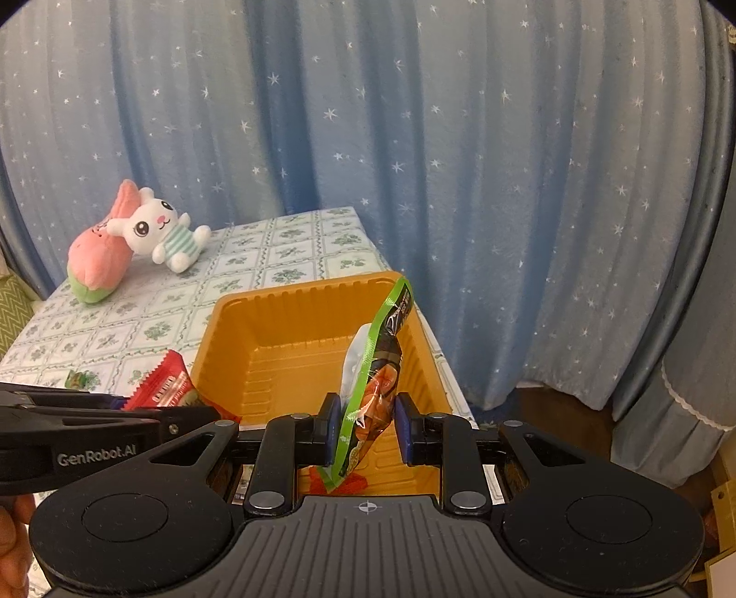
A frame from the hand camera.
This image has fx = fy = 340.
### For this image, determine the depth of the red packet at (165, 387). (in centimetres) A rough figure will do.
16 centimetres

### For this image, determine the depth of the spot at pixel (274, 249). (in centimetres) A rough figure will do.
60 centimetres

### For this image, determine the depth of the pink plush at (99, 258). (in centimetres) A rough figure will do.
45 centimetres

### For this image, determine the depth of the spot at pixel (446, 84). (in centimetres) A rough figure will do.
58 centimetres

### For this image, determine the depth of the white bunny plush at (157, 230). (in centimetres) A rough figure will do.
51 centimetres

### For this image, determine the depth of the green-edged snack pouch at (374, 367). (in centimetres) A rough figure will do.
13 centimetres

